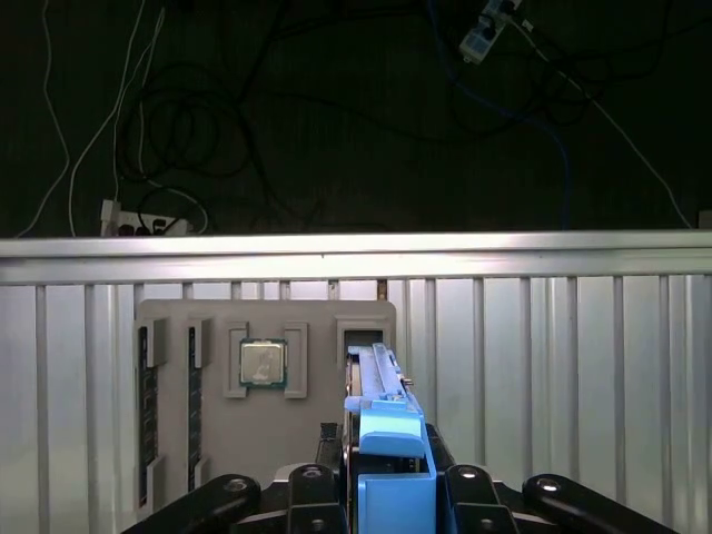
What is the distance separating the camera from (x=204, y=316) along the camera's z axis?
0.34m

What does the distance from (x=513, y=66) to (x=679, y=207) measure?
611mm

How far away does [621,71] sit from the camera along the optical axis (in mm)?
1206

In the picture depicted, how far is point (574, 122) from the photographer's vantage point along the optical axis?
1206 mm

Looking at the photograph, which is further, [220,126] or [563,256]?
[220,126]

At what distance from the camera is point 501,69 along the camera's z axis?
119.7 centimetres

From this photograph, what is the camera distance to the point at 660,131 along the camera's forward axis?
1214mm

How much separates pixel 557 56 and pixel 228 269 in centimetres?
122.2

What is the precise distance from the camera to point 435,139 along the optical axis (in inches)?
47.15

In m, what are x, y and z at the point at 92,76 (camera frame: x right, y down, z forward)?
(-0.716, -0.535, 1.183)

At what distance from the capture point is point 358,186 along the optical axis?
3.913ft

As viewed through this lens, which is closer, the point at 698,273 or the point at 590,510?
the point at 590,510

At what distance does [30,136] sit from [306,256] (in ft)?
4.03

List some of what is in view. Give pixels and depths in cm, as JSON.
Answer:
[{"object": "tray", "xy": [324, 323], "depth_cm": 35.1}, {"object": "smooth blue plastic rail", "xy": [384, 384], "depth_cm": 16.2}]

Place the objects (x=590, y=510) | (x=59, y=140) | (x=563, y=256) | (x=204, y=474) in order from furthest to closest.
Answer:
(x=59, y=140) → (x=563, y=256) → (x=204, y=474) → (x=590, y=510)

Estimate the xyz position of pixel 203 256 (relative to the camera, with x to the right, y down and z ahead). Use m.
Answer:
(-0.125, -0.013, 0.358)

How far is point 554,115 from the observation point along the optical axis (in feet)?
3.95

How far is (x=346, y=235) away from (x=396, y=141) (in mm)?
902
